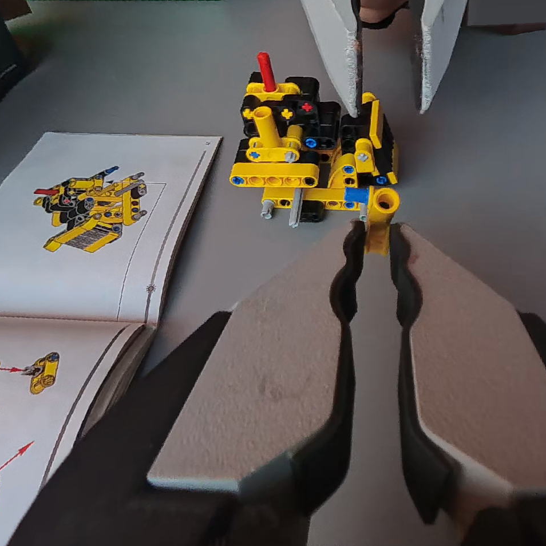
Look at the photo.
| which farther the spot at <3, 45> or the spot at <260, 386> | the spot at <3, 45> |
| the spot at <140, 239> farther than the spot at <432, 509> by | 9.1 cm |
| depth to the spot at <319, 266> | 10.9 cm |
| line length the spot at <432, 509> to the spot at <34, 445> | 13.1 cm |
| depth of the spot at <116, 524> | 6.6 cm |
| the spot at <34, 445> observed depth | 17.1 cm |
